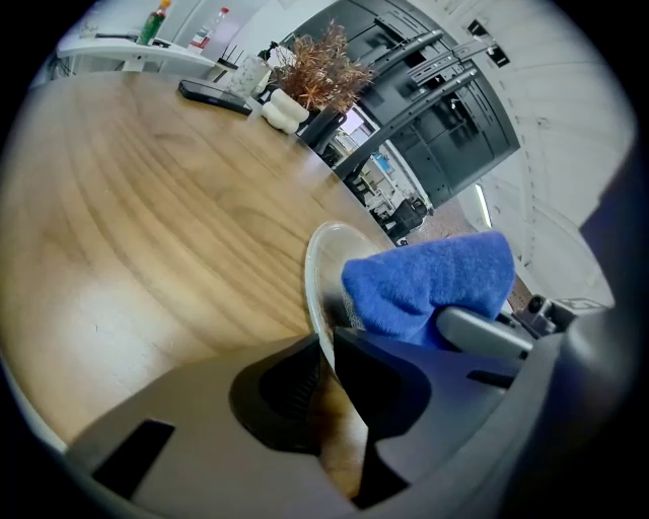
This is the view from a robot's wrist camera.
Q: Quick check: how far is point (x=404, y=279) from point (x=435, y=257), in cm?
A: 3.1 cm
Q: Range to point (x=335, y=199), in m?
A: 0.318 m
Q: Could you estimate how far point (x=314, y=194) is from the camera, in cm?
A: 25.3 cm
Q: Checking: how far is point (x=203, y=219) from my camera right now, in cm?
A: 9.0 cm
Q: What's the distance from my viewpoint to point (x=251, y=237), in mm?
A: 116 mm
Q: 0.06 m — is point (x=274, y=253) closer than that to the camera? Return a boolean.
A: false
